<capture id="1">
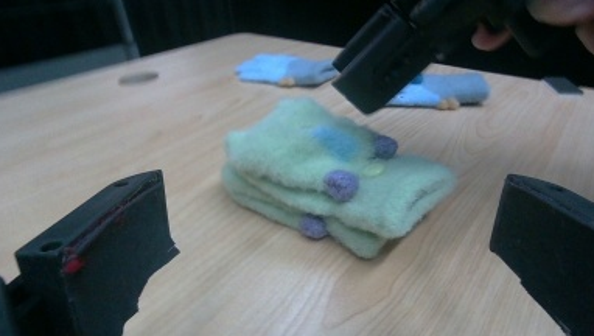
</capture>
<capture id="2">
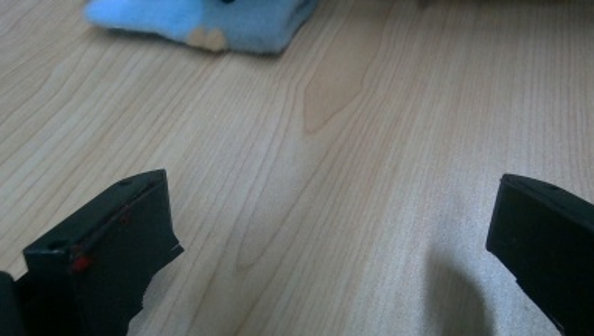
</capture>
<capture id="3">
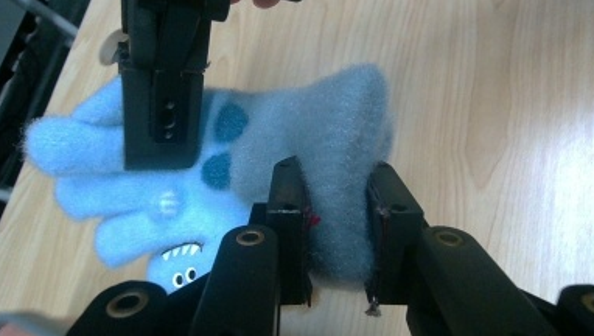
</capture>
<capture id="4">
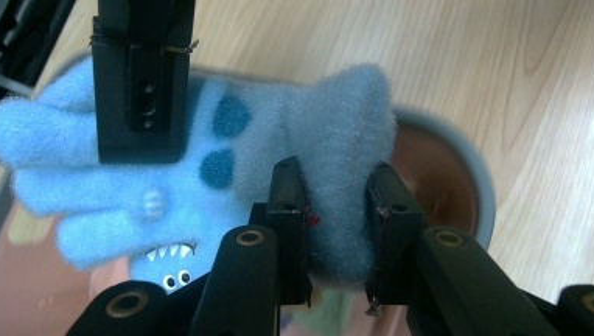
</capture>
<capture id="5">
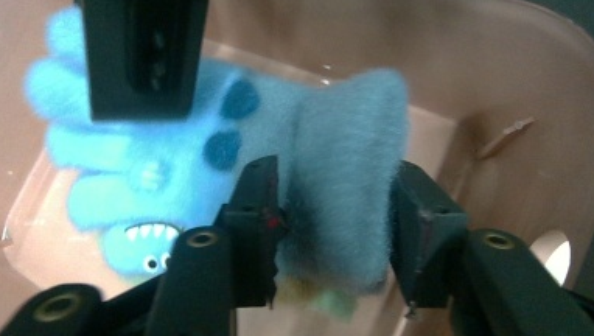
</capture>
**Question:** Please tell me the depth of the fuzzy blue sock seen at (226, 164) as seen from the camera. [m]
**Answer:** 0.121 meters

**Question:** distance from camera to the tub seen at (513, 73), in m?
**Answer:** 0.108 meters

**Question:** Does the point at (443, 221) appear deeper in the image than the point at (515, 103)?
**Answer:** Nope

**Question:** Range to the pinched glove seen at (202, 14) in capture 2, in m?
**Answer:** 0.163 meters

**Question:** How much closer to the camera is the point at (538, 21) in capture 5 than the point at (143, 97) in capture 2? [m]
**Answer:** 0.066 meters

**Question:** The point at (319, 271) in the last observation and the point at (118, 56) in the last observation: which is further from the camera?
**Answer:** The point at (319, 271) in the last observation

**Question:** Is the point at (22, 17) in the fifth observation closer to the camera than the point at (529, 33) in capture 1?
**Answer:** Nope

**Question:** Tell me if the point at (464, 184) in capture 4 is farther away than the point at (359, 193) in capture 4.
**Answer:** Yep

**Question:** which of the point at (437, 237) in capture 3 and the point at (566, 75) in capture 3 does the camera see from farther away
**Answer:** The point at (566, 75) in capture 3

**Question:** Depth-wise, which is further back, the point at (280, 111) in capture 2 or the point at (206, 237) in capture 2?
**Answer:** The point at (280, 111) in capture 2

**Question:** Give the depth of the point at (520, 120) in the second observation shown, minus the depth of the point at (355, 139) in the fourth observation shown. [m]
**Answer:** 0.047 meters

